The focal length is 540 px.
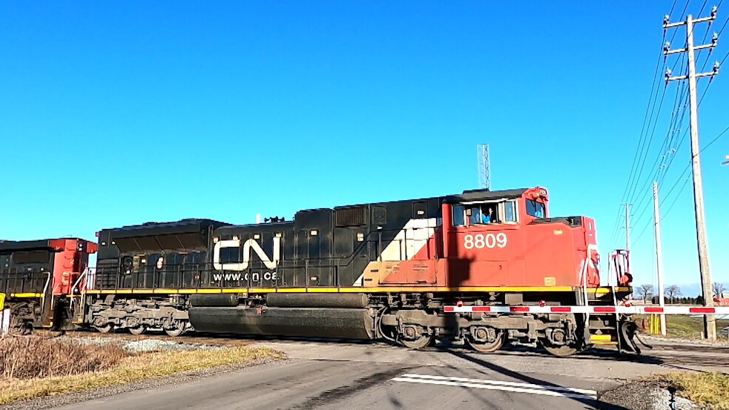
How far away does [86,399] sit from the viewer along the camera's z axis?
8307mm

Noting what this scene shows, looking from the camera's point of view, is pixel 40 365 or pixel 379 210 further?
pixel 379 210

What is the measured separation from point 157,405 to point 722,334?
81.8ft

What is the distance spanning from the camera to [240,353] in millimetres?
13826

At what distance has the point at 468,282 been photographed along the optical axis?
48.7 feet

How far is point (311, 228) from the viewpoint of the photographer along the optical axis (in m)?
17.6

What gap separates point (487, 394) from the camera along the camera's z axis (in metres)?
8.86

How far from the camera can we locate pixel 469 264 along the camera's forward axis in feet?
49.1

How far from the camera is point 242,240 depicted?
61.8 feet

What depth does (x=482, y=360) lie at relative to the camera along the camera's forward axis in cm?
1297

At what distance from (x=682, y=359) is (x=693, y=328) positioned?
101 feet

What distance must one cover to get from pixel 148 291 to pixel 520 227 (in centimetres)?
1362

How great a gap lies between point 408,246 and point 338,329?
330cm

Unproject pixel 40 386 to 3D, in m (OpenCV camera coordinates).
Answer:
(-5.69, 3.20, 9.06)

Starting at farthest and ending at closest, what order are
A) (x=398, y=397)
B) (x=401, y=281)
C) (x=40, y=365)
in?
(x=401, y=281), (x=40, y=365), (x=398, y=397)

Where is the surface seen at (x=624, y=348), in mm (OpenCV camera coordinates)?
(6120, 3394, 13202)

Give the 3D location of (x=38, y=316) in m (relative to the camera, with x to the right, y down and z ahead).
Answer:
(-13.55, 4.68, 21.49)

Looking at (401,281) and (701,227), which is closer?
(401,281)

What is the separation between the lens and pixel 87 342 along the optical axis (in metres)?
16.5

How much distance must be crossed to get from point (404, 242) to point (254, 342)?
6003mm

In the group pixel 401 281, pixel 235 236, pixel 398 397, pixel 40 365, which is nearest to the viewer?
pixel 398 397

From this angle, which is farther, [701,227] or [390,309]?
[701,227]

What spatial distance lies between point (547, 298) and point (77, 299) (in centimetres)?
1804
